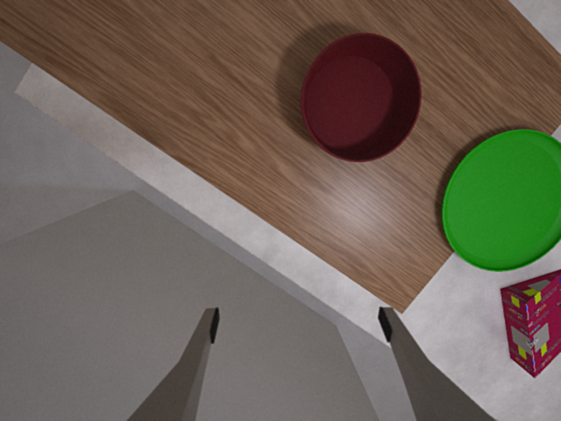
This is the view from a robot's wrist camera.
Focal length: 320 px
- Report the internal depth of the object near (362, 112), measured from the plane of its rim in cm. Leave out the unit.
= 4
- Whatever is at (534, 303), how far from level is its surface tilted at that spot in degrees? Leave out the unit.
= 22
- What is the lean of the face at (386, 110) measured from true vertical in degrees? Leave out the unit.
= 90
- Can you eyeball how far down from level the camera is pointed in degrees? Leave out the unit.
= 77
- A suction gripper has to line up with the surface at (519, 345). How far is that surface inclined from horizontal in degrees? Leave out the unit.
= 90
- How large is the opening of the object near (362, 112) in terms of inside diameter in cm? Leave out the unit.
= 12
